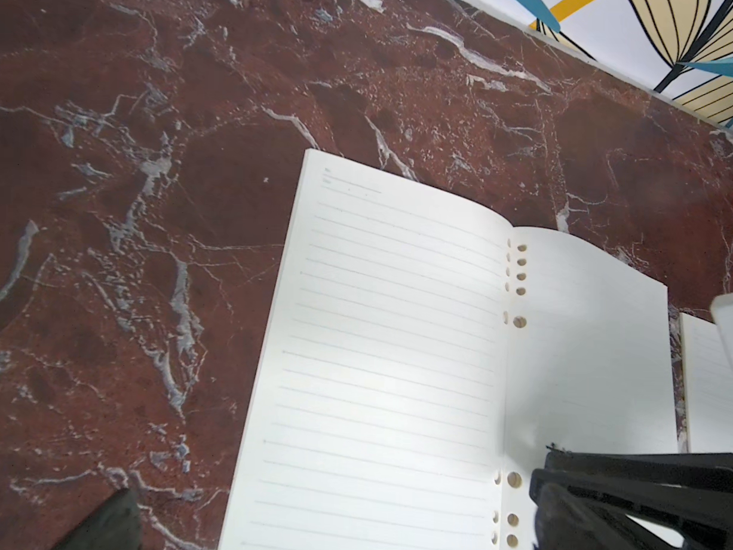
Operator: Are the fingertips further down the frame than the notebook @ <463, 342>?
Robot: yes
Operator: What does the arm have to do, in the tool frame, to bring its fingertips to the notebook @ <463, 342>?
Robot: 7.6 cm right / 5.5 cm down / 13.6 cm forward
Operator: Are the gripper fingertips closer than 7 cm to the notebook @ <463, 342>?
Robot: no
